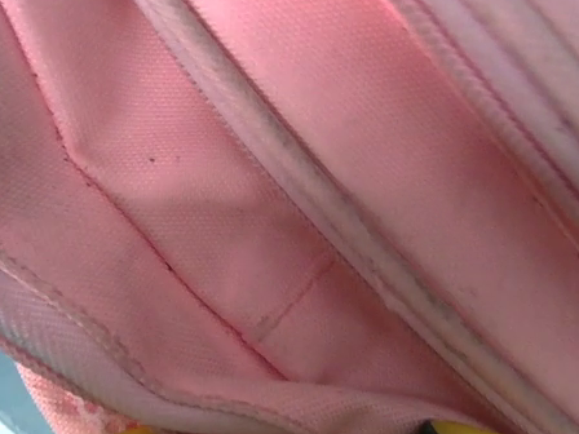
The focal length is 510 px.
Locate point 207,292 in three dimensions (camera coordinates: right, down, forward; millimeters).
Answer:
(-15, 13, 90)

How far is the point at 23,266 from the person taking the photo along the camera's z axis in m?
0.08

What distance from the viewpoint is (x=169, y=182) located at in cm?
8.8

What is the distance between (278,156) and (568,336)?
0.06 metres

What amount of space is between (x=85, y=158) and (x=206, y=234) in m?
0.02

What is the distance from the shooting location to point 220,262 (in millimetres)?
90

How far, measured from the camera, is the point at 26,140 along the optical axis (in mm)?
84

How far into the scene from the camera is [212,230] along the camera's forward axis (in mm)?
89

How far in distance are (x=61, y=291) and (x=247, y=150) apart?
37 millimetres

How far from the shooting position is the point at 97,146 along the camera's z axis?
3.46 inches

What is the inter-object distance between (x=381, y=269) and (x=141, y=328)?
41 millimetres

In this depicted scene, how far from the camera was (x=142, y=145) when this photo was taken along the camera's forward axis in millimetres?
88

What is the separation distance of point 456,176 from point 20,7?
0.07m

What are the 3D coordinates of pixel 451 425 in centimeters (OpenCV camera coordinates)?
(2.7, 3.5, 8.2)

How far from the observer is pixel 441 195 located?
83mm

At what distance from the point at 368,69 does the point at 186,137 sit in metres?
0.03

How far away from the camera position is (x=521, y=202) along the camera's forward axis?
0.08 m

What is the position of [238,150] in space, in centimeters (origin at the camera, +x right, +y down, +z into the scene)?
(-0.9, -1.1, 8.9)
